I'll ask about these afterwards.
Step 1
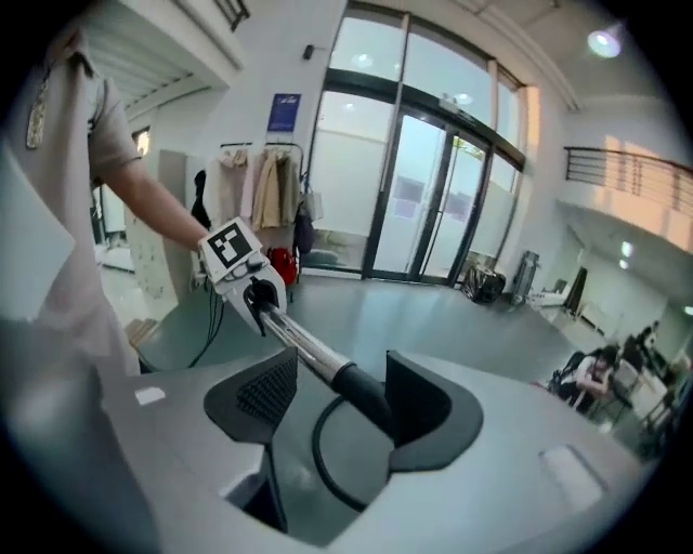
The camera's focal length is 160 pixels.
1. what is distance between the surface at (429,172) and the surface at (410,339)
2.03 m
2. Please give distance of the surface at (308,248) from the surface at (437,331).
1.57 m
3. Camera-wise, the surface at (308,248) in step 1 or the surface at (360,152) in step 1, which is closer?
the surface at (308,248) in step 1
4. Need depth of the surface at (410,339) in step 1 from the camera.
1.41 m
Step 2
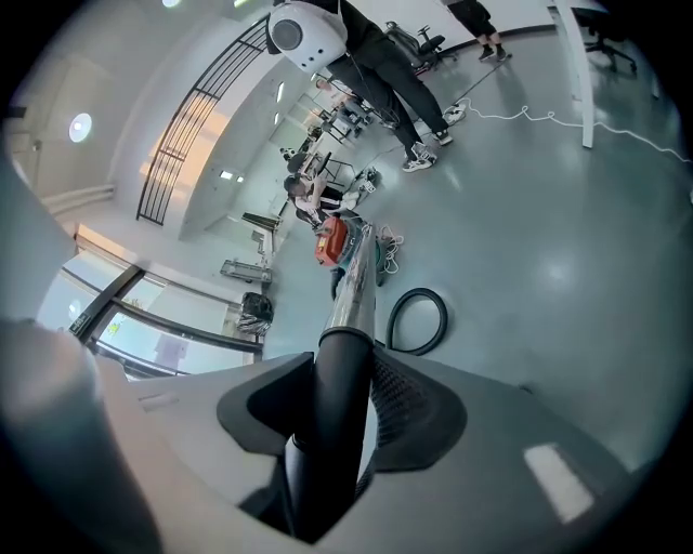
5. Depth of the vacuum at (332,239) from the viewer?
0.87 m
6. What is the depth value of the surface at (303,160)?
2.14 m
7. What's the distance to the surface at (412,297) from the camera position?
0.84 m
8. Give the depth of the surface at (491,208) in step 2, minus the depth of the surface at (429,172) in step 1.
-1.18 m
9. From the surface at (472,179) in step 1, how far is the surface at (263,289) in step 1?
2.91 m
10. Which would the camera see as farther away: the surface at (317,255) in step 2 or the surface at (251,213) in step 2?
the surface at (251,213) in step 2
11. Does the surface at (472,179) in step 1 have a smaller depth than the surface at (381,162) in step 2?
nope
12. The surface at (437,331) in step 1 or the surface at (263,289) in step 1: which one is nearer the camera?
the surface at (263,289) in step 1
